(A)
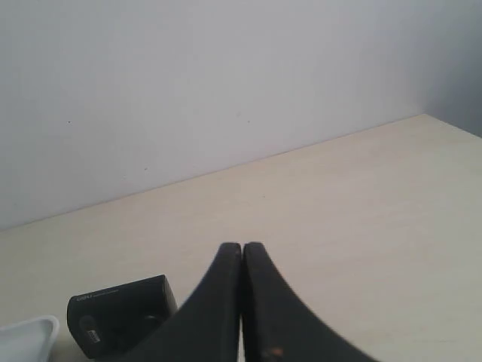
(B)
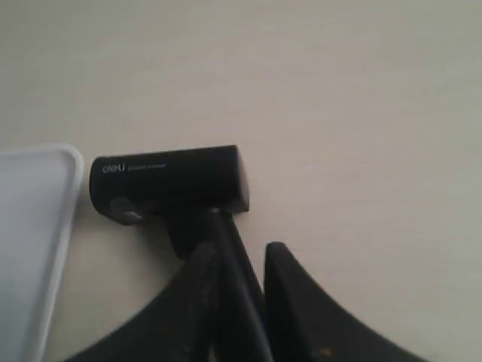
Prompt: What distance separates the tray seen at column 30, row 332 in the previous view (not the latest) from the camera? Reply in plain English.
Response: The depth is 427 millimetres.

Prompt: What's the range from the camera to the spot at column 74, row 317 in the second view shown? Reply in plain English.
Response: It's about 258 millimetres away.

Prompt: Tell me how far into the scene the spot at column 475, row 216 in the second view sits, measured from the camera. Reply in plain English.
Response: Depth: 243 millimetres.

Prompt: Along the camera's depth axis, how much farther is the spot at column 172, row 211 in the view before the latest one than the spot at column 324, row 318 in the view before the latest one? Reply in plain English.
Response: Something like 245 millimetres.

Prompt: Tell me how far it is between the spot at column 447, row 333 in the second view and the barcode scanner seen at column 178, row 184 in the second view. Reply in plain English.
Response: It comes to 178 millimetres.

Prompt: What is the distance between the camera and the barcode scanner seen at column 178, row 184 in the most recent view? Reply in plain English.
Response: 217 millimetres.

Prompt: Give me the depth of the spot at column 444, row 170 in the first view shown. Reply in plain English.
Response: Somewhere near 521 millimetres.

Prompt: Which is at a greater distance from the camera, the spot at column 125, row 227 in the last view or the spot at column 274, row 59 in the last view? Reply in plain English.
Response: The spot at column 274, row 59 in the last view, by depth.

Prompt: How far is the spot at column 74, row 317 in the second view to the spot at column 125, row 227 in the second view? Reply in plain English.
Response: About 68 millimetres.

